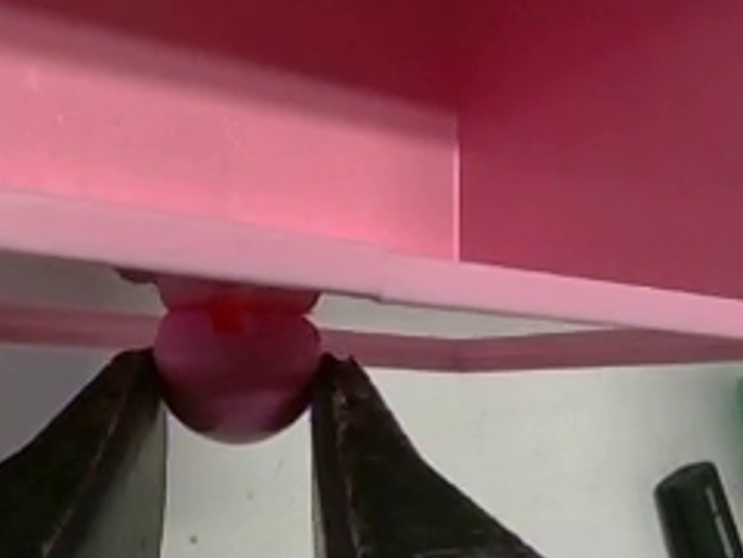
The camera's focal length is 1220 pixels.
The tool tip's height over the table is 10.8 centimeters.
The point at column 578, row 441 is 0.0 centimeters above the table.
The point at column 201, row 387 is 12.1 centimeters above the table.
